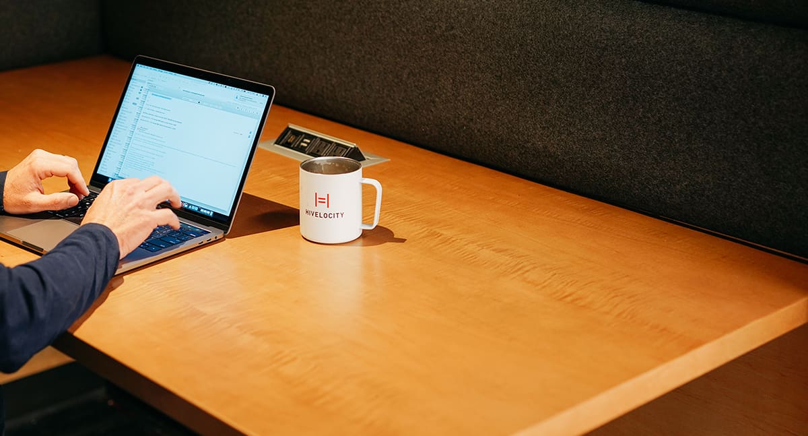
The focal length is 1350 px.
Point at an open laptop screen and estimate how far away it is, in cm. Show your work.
Location: (186, 137)
Edge pixels: (114, 118), (250, 153)
Apparent span = √((250 - 114)² + (153 - 118)²) = 140 px
Physical span ≈ 20.0 cm
Depth = focal length × physical span / apparent span = 1350 × 20.0 / 140 = 192.9 cm
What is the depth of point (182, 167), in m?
1.92
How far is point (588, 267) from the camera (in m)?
1.83
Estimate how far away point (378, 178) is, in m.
2.17
